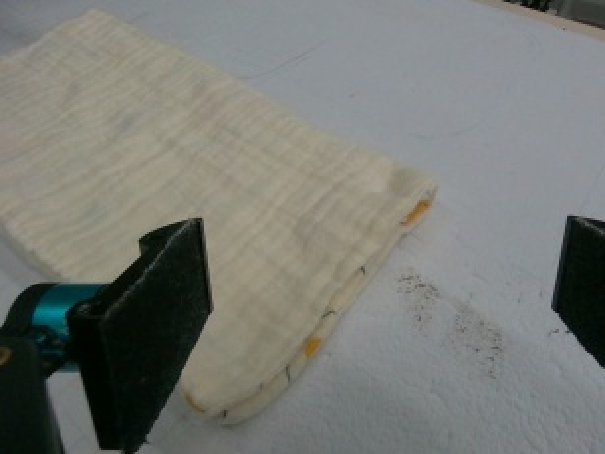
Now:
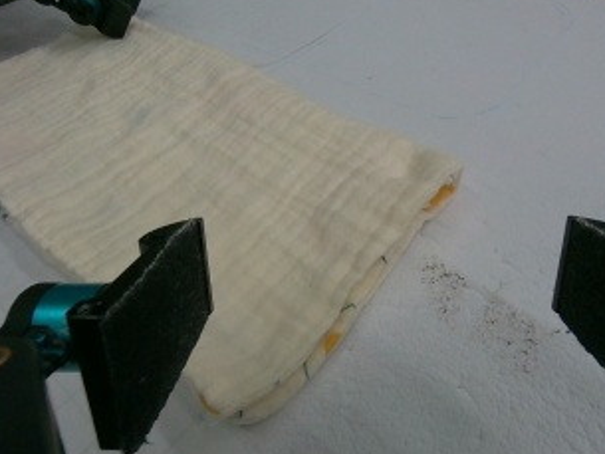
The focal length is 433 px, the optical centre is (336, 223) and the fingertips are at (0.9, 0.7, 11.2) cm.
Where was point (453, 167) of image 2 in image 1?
[429, 184]
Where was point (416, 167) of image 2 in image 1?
[395, 183]
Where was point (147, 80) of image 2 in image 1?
[134, 86]
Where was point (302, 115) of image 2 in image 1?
[287, 129]
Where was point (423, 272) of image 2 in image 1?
[399, 282]
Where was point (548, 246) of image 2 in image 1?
[515, 261]
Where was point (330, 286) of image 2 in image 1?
[312, 293]
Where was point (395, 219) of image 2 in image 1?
[375, 231]
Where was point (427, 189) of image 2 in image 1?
[405, 204]
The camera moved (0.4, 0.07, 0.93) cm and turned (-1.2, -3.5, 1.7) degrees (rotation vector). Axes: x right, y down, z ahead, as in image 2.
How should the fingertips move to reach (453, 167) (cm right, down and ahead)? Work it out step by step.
Same point in image 1: (429, 184)
Lens distortion: small
With the camera's turn undone = (429, 184) rotated by (1.2, 3.5, -1.7) degrees = (456, 171)
Shift in y = 171 − 167 = 4 px, too small to triangulate
Depth ≈ 19.1 cm
Right of the camera = (x − centre x) × depth / focal length = (453 − 336) × 19.1 / 433 = 5.2 cm
Down from the camera = (y − centre y) × depth / focal length = (167 − 223) × 19.1 / 433 = -2.5 cm
Offset = (right, down, depth) − fingertips = (5.2, -2.5, 19.1) − (0.9, 0.7, 11.2) = (4.3, -3.2, 7.9) cm
Would closing now pinch that exact spot? no
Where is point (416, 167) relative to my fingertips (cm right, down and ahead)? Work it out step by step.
Same point in image 1: (395, 183)
Lens distortion: small
With the camera's turn undone = (395, 183) rotated by (1.2, 3.5, -1.7) degrees = (421, 171)
Shift in x = 421 − 416 = 5 px, too small to triangulate
Depth ≈ 20.0 cm
Right of the camera = (x − centre x) × depth / focal length = (416 − 336) × 20.0 / 433 = 3.7 cm
Down from the camera = (y − centre y) × depth / focal length = (167 − 223) × 20.0 / 433 = -2.6 cm
Offset = (right, down, depth) − fingertips = (3.7, -2.6, 20.0) − (0.9, 0.7, 11.2) = (2.8, -3.3, 8.8) cm
Would closing now pinch that exact spot? no
